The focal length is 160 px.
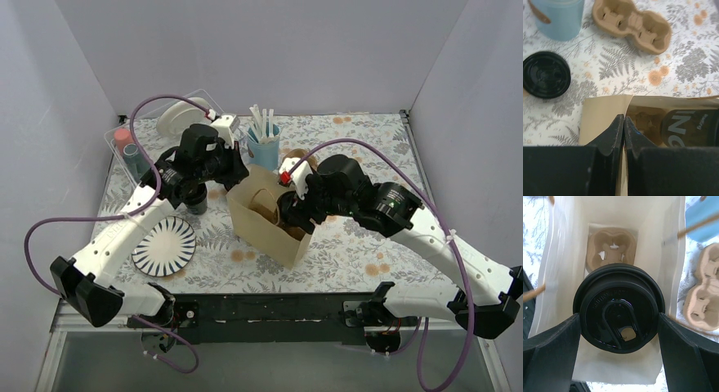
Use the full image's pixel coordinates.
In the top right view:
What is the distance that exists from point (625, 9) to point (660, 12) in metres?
0.148

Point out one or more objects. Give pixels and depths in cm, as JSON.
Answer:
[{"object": "cup", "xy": [701, 128], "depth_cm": 19.9}, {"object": "loose black lid", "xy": [544, 74], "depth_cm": 31.4}]

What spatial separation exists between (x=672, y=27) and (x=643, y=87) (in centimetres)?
22.9

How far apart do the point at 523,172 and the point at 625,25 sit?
1.388 feet

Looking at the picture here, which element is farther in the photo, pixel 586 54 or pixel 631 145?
pixel 586 54

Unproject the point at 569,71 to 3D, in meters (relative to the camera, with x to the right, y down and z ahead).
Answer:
(-0.100, -0.051, 0.314)

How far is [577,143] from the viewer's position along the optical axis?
388 mm

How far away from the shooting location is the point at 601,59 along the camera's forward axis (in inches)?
16.72

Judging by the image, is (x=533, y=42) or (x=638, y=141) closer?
(x=638, y=141)

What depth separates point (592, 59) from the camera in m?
0.417

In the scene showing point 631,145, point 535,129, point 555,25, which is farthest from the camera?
point 535,129

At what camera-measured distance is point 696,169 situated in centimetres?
3.0

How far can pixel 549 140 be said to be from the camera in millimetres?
369

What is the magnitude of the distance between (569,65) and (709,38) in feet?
1.611

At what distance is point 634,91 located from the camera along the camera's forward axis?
449 mm

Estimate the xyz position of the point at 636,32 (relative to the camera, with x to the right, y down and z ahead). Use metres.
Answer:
(0.040, -0.165, 0.405)

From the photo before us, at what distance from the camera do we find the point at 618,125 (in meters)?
0.111

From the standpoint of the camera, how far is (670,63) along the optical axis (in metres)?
0.496
